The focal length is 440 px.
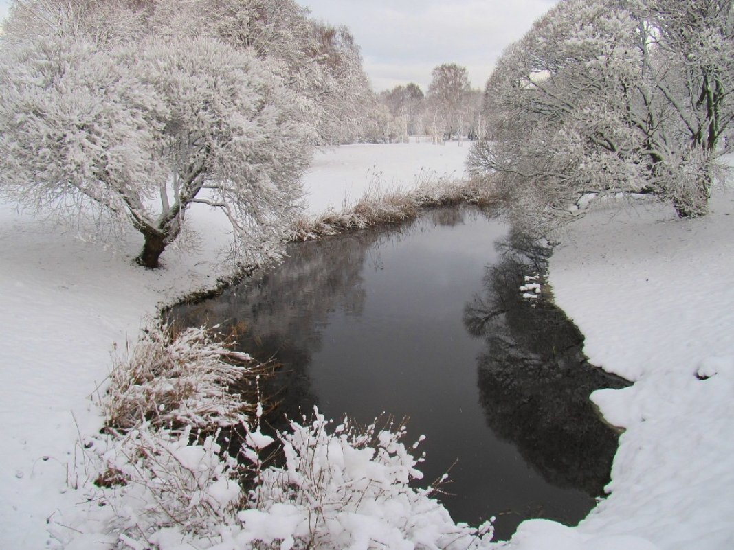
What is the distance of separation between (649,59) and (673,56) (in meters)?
0.57

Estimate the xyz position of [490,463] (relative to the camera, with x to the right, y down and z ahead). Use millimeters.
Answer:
(1713, 2614, 6062)

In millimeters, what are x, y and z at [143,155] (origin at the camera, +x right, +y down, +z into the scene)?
(-4596, -2465, 9000)

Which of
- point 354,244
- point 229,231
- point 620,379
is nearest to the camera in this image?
point 620,379

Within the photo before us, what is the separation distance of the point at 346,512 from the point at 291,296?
31.4ft

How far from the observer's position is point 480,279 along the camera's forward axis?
13.8 metres

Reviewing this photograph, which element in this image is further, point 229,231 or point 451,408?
point 229,231

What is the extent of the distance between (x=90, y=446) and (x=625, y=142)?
12.6 m

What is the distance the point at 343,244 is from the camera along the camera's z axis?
1762cm

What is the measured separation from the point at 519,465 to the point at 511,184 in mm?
11104

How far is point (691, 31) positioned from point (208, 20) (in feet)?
63.7

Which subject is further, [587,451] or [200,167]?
[200,167]

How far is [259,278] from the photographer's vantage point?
45.3ft

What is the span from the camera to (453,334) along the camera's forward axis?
10047mm

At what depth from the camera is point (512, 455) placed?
6.22 meters

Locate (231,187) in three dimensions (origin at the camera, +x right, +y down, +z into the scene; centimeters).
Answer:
(-352, -228, 1138)

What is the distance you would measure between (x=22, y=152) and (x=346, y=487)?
894 centimetres

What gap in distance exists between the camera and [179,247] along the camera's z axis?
11.7 m

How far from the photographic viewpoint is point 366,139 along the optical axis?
5881cm

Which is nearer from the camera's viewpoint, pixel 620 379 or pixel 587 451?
pixel 587 451

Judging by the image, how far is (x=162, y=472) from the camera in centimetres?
363

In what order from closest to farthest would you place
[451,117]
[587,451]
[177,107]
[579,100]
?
[587,451], [177,107], [579,100], [451,117]

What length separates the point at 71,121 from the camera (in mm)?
8250
